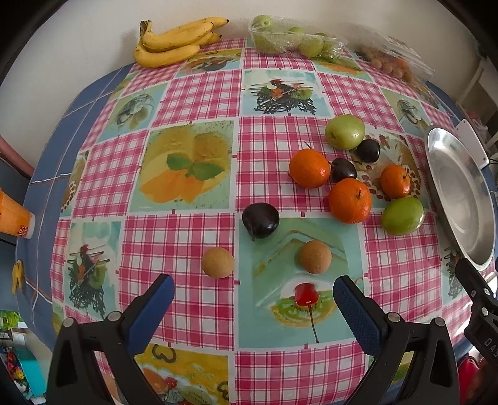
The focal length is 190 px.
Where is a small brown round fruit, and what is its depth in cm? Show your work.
Position in the image: (315, 256)
Edge pixels: (304, 268), (327, 246)
Size in the image = √((327 - 304)² + (268 - 246)²) = 32 px
Physical size ≈ 2.5 cm
Distance from the camera = focal length · physical size / size in the image = 190 · 2.5 / 32 = 14.8 cm
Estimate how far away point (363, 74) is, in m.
0.244
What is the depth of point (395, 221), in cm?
14.1
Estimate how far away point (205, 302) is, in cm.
15.3
